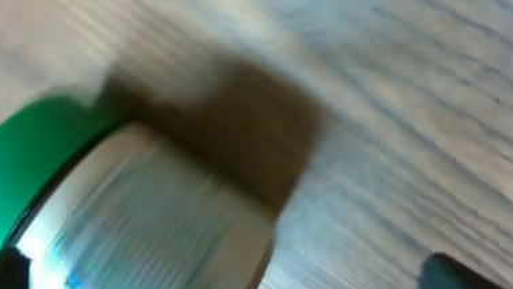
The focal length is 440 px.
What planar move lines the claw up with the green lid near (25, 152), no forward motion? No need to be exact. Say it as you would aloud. two inches to the left; zero inches up
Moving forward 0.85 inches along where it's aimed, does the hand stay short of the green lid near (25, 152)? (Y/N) Y
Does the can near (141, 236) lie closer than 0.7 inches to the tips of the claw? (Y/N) N
